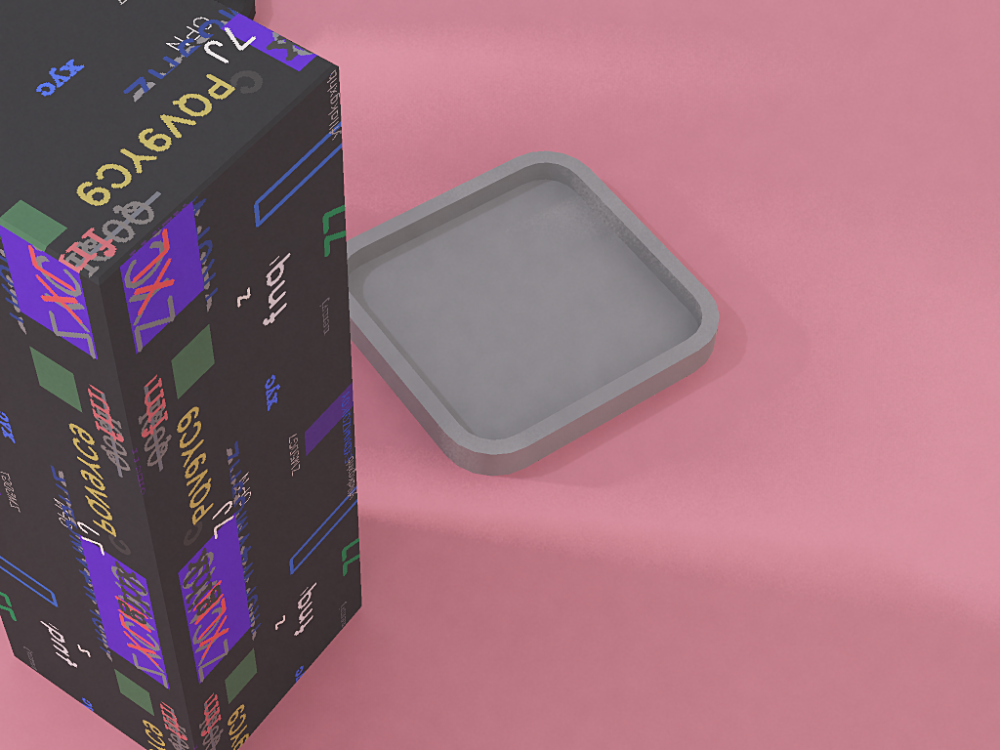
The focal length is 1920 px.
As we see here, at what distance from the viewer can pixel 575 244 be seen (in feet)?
2.01

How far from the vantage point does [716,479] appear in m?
0.56

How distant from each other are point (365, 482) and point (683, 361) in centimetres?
10.2

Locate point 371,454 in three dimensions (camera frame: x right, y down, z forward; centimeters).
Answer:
(-3.8, 2.3, 56.4)

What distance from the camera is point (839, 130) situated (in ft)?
2.13

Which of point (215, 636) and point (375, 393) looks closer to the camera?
point (215, 636)

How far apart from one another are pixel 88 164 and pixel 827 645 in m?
0.27

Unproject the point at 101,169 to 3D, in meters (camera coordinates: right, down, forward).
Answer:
(-0.073, -0.037, 0.348)

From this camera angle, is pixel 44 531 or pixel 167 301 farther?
pixel 44 531

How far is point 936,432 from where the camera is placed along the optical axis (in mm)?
576

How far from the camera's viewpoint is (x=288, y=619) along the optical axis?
49.0cm

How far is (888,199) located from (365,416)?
7.56 inches

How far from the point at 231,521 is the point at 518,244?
0.21 meters

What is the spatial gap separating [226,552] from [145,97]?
0.392 feet

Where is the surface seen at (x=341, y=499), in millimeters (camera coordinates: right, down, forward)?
(-40, 31, 480)

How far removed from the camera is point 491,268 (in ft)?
1.98

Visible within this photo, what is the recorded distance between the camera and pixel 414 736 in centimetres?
51.0

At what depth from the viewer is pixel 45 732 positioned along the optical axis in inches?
19.96

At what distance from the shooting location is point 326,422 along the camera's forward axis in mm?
448

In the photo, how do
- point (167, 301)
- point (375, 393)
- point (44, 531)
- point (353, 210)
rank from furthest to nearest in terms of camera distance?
1. point (353, 210)
2. point (375, 393)
3. point (44, 531)
4. point (167, 301)

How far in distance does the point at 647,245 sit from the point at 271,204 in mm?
247

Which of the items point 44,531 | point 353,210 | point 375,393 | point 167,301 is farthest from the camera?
point 353,210
